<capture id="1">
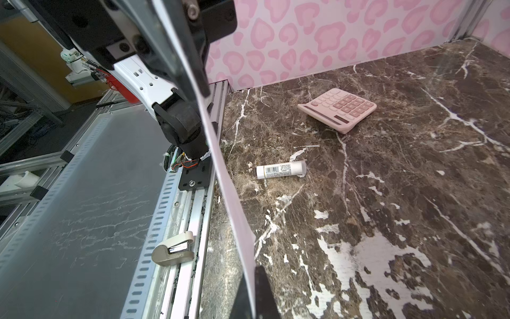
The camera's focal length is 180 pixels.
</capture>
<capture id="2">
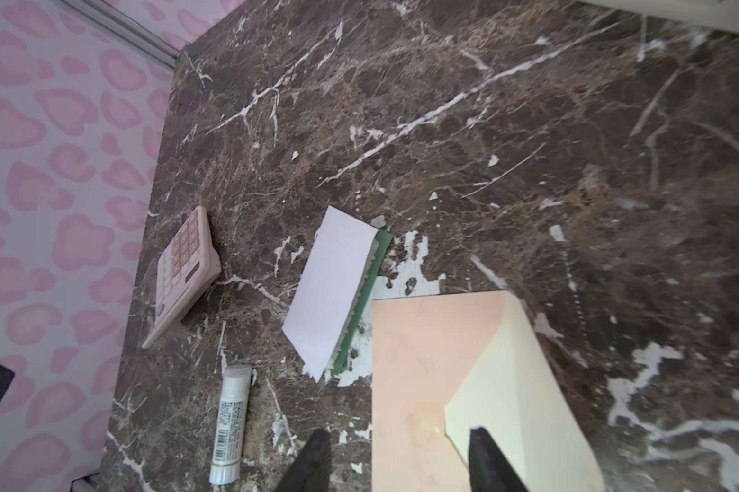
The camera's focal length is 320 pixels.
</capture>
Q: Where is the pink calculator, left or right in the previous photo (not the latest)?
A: right
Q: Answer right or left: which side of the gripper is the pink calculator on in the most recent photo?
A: left
